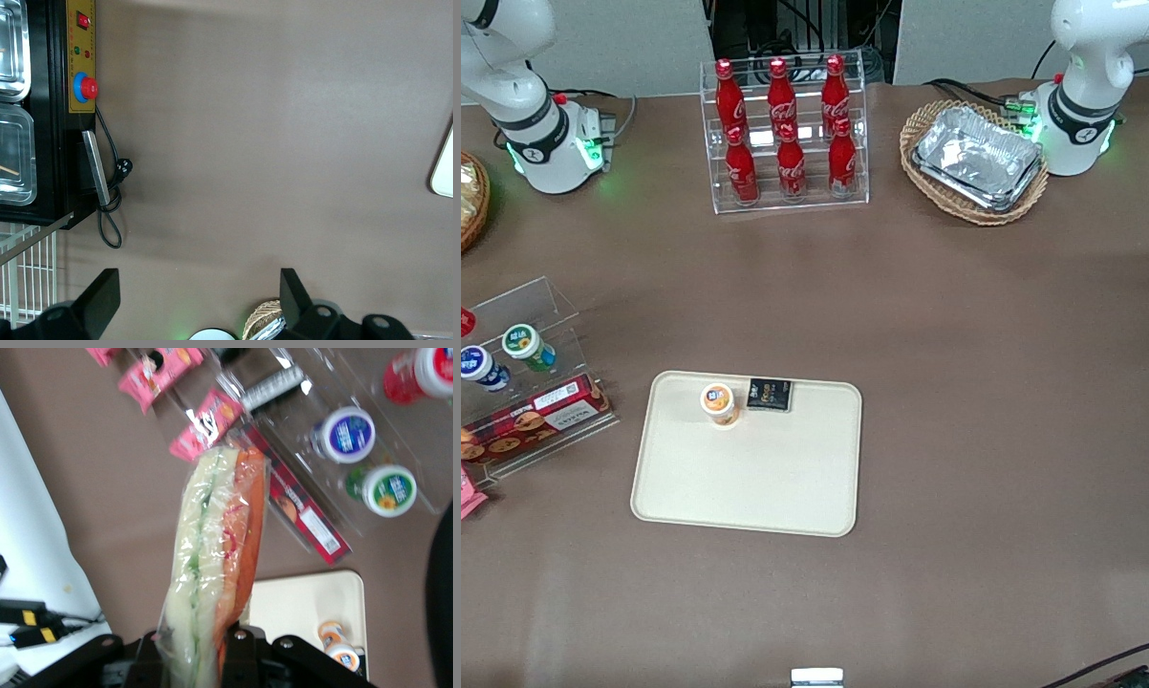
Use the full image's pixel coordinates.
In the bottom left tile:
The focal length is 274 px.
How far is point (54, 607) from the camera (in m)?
0.592
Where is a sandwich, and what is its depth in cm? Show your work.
Position in the image: (216, 561)
Opposite edges: (174, 560), (254, 577)
Apparent size = √((254 − 174)² + (577 − 560)²) = 82 px
Actual size ≈ 4.3 cm
Distance = focal length × actual size / apparent size = 274 × 4.3 / 82 = 14.4 cm
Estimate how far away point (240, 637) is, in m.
0.107
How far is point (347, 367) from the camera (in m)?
0.424
